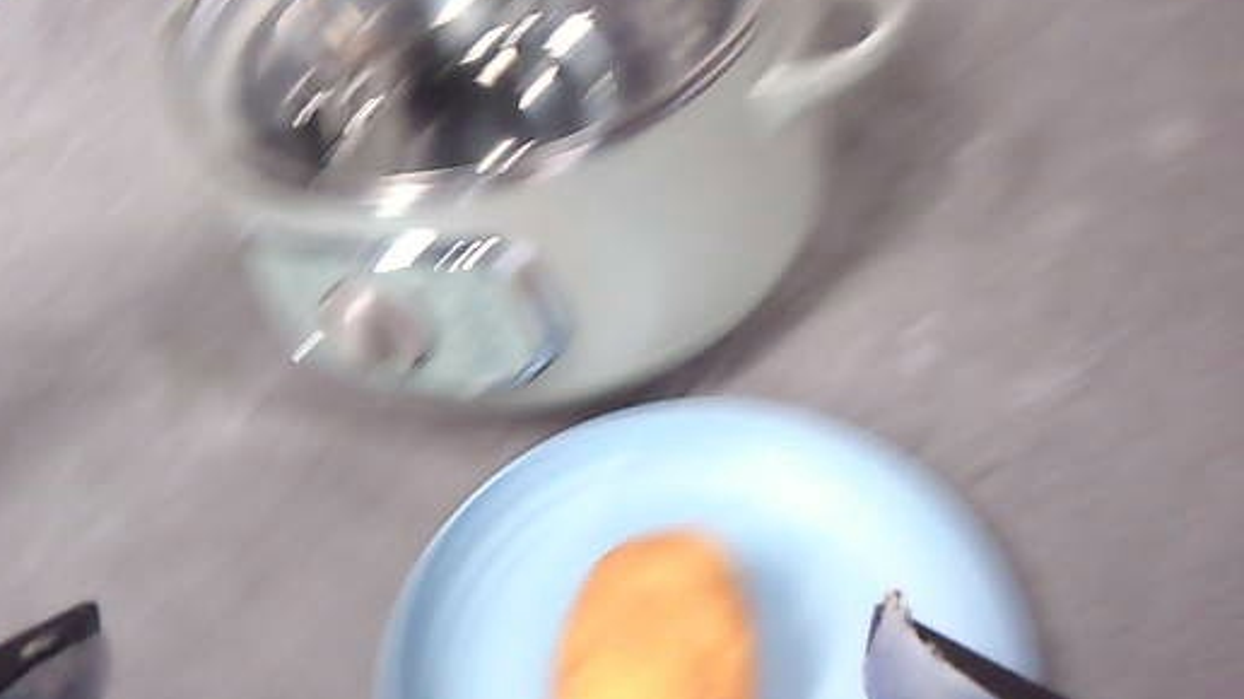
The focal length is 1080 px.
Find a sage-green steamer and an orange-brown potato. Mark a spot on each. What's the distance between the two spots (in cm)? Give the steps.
Sage-green steamer: at (666, 259), depth ≈ 37.6 cm
Orange-brown potato: at (659, 676), depth ≈ 30.9 cm
Difference in the image plane ≈ 13.0 cm
Depth difference = 37.6 - 30.9 = 6.7 cm
Total distance = sqrt(difference in the image plane^2 + depth difference^2) = sqrt(13.0^2 + 6.7^2) = 14.6 cm
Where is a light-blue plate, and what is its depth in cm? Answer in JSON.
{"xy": [497, 598], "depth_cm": 39.8}
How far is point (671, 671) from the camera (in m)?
0.310
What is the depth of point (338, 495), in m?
0.455
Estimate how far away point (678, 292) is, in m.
0.389
